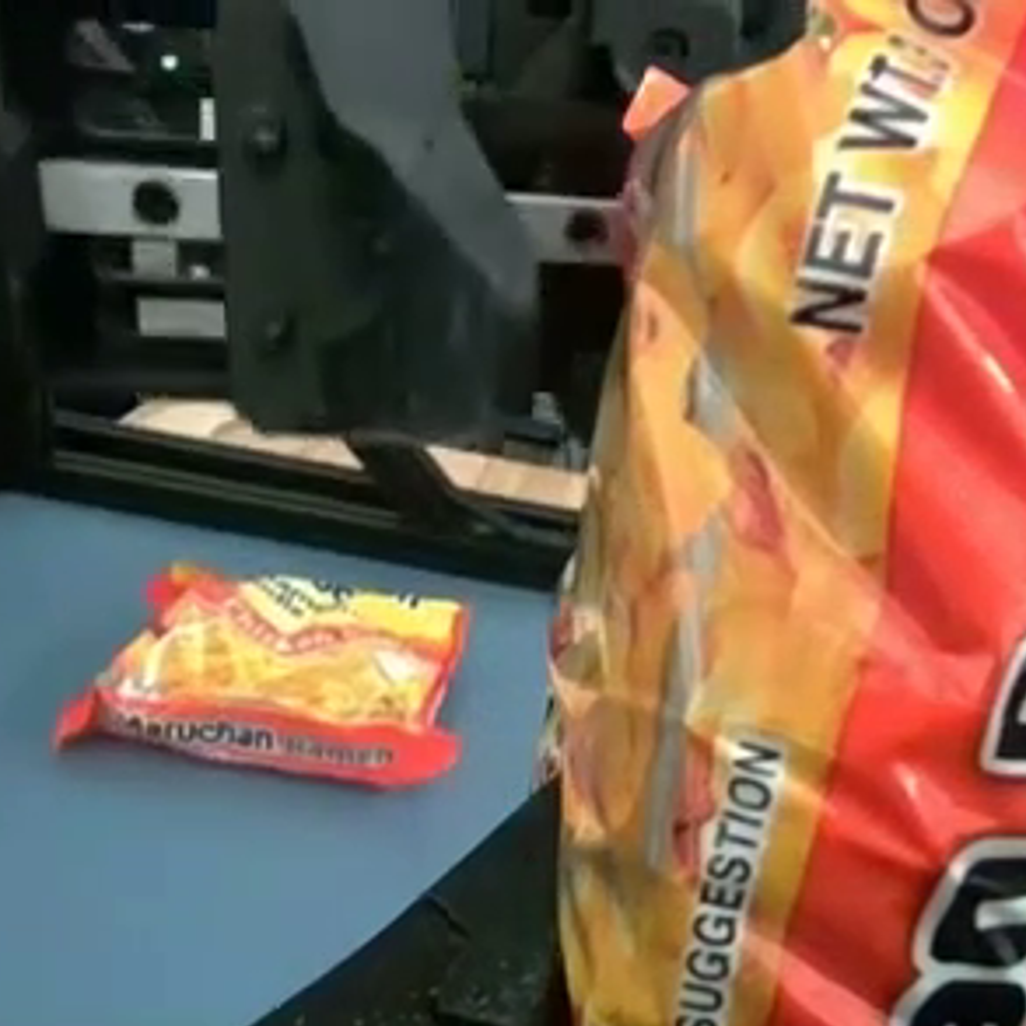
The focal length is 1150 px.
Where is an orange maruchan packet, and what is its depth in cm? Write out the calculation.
Pixel: (288, 670)
Edge pixels: (120, 653), (443, 696)
Apparent size = sqrt((443 - 120)^2 + (696 - 653)^2) = 326 px
Actual size: about 11.2 cm
Depth = focal length * actual size / apparent size = 1150 * 11.2 / 326 = 39.5 cm
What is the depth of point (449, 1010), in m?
0.06
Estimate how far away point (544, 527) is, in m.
0.61
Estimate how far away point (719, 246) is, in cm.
6.6
